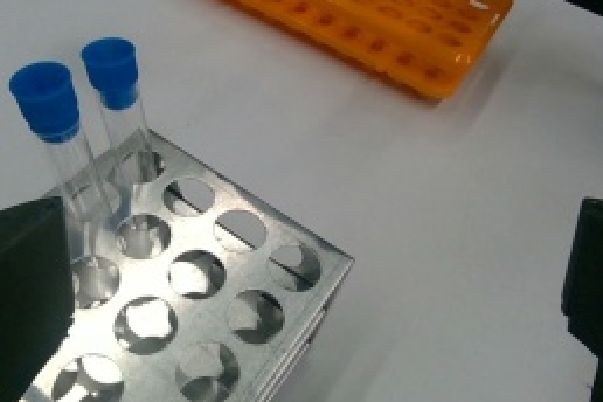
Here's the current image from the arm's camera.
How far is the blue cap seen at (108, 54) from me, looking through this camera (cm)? 15.7 cm
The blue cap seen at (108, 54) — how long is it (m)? 0.021 m
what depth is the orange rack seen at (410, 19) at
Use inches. 13.7 in
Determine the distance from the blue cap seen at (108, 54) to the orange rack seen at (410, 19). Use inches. 9.8 in
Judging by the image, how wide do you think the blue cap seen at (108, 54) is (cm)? 1.5 cm
